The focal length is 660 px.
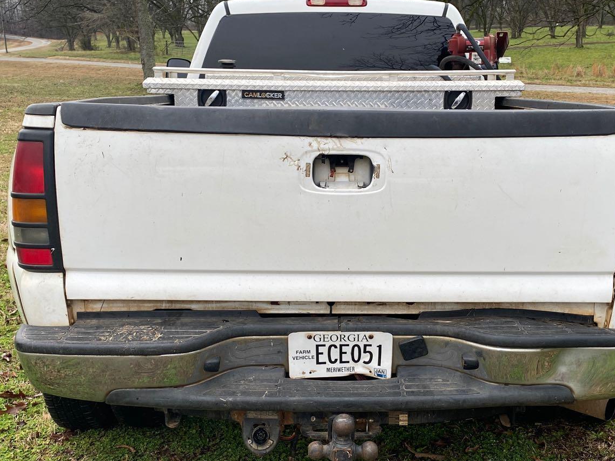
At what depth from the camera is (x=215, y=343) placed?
7.61ft

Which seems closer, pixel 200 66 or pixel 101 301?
pixel 101 301

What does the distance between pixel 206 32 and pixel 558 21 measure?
38.9 meters

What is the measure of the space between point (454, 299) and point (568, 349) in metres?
0.43

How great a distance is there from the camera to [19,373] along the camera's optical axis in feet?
12.8

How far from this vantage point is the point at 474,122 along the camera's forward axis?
2.25 meters

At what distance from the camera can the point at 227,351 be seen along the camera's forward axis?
2.35 meters

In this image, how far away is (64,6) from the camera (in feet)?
67.5

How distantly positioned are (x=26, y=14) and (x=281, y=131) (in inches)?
875

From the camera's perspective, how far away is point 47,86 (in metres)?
24.9

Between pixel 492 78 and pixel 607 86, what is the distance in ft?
66.4

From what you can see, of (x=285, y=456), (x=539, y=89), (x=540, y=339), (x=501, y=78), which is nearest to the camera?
(x=540, y=339)

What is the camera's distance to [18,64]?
40.8 metres

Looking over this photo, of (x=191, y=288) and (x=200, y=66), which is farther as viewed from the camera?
(x=200, y=66)

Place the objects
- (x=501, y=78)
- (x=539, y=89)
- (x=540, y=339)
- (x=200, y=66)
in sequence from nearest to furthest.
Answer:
1. (x=540, y=339)
2. (x=200, y=66)
3. (x=501, y=78)
4. (x=539, y=89)

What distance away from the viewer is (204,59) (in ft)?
15.3

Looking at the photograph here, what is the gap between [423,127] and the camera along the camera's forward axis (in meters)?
2.27

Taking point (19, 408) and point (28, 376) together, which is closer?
point (28, 376)

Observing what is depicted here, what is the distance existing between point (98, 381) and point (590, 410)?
81.6 inches

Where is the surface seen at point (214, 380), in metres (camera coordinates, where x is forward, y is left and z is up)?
(2.35, 0.33, -0.54)

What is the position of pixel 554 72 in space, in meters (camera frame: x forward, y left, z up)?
(26.46, -10.02, 6.38)

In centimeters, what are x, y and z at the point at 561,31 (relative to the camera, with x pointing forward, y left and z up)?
(5505, -2136, 1674)

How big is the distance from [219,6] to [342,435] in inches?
139
